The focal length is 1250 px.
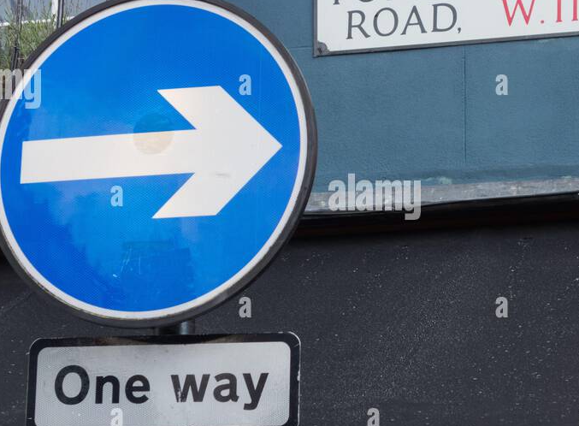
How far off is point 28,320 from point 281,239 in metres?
2.85

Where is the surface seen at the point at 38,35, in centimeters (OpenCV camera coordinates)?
(-118, -83, 601)

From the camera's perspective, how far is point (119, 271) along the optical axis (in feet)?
8.91

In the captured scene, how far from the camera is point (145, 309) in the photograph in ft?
8.78

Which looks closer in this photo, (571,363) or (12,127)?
(12,127)

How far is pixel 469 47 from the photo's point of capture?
18.1 ft

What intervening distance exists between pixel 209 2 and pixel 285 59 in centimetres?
23

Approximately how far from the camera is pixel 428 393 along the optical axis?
186 inches

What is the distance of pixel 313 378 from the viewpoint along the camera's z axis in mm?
4872

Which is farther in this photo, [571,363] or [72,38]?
[571,363]

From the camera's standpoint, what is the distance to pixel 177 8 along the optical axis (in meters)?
2.94

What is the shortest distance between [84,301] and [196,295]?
253 mm

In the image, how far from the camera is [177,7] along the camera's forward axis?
294 centimetres

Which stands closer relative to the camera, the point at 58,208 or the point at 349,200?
the point at 58,208

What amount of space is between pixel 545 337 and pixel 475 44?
1454mm

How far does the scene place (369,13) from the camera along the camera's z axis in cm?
569

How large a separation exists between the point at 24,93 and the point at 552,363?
2477mm

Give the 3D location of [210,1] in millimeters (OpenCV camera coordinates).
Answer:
(-179, -484, 2896)

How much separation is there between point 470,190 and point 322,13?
1255 mm

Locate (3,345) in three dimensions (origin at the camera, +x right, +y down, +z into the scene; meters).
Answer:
(-1.17, 0.54, 5.23)

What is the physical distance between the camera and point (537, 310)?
481 centimetres
